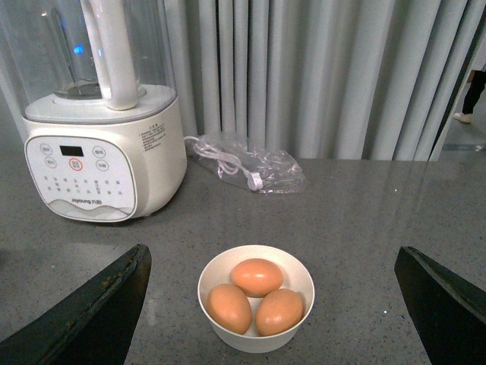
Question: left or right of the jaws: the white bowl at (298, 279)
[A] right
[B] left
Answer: A

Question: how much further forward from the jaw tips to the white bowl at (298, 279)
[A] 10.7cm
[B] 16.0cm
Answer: B

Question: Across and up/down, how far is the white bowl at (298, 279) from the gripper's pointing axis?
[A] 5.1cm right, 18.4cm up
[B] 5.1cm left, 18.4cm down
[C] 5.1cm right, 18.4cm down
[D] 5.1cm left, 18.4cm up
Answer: C

